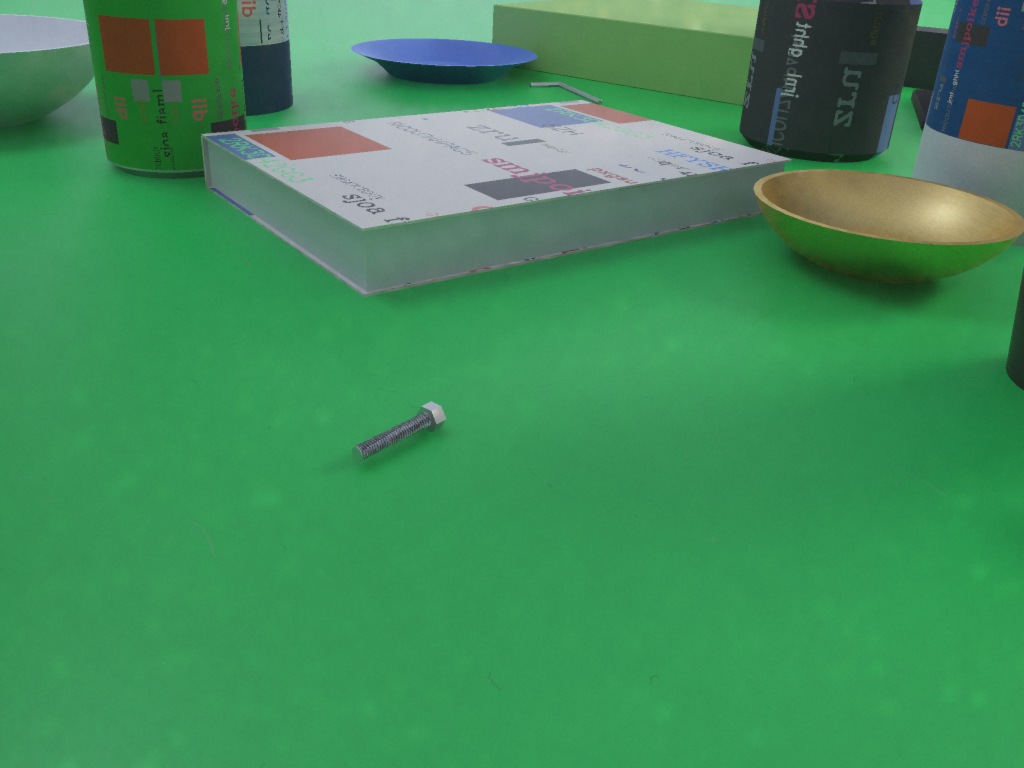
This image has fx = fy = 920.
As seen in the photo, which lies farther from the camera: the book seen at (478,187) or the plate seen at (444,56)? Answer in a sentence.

The plate is more distant.

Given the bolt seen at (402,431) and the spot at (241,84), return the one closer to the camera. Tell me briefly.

Looks like the bolt seen at (402,431).

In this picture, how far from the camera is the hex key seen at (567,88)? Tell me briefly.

68.8 centimeters or so.

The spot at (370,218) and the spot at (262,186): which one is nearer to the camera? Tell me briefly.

The spot at (370,218), by the look of it.

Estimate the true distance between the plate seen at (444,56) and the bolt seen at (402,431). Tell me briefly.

60.8 centimeters

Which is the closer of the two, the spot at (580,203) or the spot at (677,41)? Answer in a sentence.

The spot at (580,203) is the nearer one.

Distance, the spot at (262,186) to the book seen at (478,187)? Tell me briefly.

Estimated: 8.9 centimeters.

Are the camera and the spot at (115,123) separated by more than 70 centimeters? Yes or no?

No

